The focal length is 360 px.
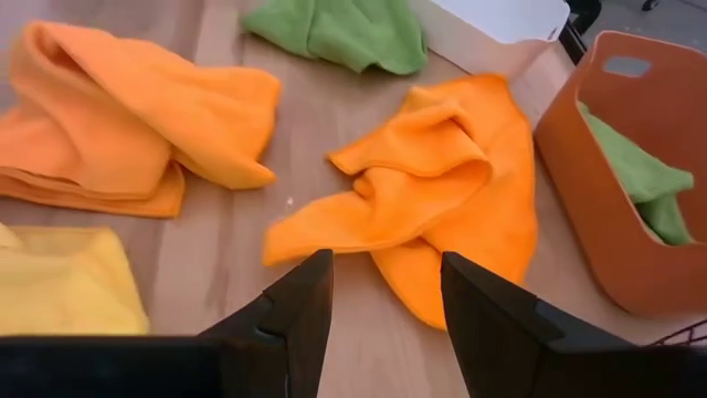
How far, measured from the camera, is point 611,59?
1.239ft

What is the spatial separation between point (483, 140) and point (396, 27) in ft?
0.56

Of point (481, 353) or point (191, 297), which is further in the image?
point (191, 297)

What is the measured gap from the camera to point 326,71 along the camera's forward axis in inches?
15.34

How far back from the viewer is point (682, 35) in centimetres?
289.6

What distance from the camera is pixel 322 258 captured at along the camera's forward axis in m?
0.10

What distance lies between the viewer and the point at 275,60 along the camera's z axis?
1.242ft

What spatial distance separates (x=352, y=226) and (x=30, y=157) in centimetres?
21.4

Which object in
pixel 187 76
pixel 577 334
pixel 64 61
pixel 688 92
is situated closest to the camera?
pixel 577 334

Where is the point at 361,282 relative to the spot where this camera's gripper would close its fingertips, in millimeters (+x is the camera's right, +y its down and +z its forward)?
(-6, 45, 166)

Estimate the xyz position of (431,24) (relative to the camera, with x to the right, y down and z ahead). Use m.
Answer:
(0.093, -0.215, 0.437)

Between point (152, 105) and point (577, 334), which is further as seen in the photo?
point (152, 105)

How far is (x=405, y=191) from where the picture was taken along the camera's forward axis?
280 mm

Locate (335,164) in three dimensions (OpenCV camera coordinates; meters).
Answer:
(-0.018, -0.032, 0.319)

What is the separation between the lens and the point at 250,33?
390 mm

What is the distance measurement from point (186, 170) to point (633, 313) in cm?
40.7

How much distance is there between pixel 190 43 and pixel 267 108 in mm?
130

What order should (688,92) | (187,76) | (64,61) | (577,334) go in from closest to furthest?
(577,334), (64,61), (187,76), (688,92)

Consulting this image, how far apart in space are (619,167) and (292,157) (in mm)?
307

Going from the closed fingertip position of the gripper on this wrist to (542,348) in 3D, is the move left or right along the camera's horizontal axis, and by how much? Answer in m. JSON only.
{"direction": "right", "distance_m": 0.020}

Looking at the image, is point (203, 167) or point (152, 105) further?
point (203, 167)

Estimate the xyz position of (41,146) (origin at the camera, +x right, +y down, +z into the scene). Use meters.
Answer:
(-0.203, -0.035, 0.229)

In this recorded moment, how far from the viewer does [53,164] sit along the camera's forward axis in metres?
0.23

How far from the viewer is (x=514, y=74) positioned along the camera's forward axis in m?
0.43

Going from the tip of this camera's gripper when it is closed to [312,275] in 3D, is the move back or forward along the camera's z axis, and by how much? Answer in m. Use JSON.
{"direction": "back", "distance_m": 0.026}

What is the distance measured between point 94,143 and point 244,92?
0.12 metres

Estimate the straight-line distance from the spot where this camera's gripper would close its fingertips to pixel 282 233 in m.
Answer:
0.13
